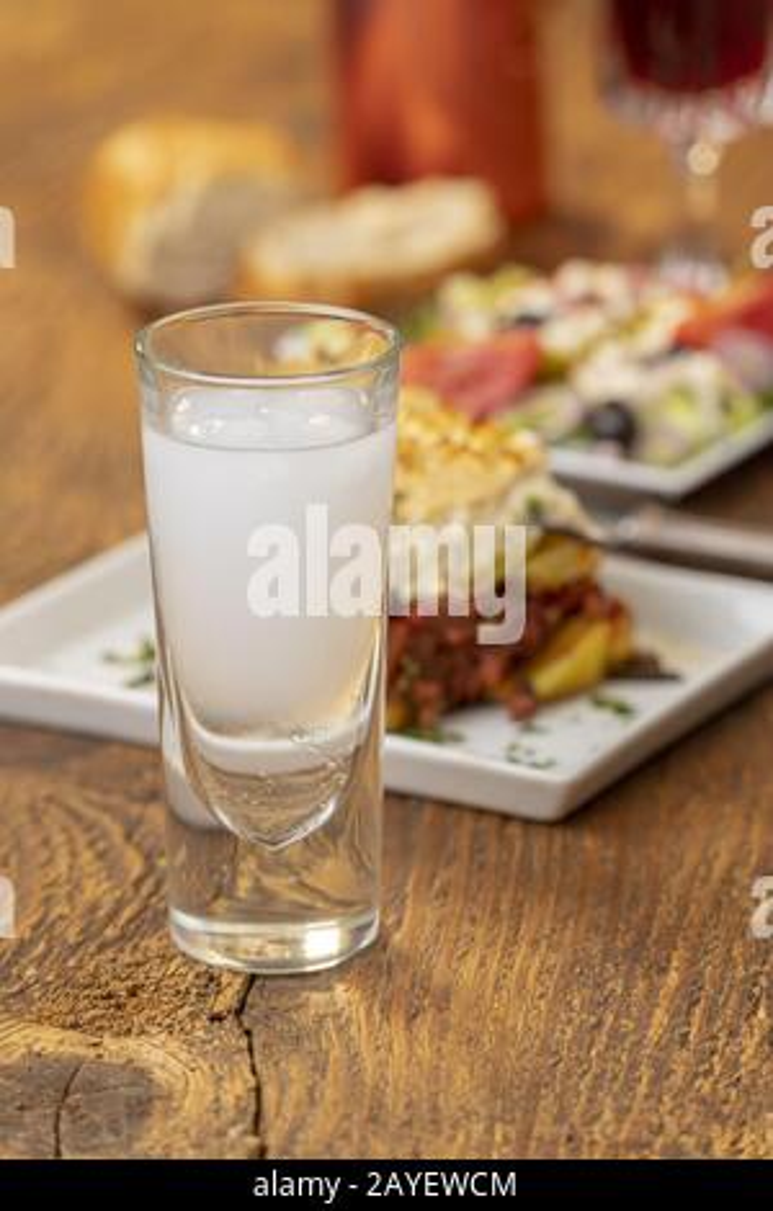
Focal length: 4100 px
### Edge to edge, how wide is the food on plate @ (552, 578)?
6.9 cm

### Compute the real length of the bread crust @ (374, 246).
7.6 cm

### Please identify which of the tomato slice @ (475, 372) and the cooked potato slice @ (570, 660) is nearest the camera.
the cooked potato slice

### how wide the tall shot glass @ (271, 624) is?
4.1 cm

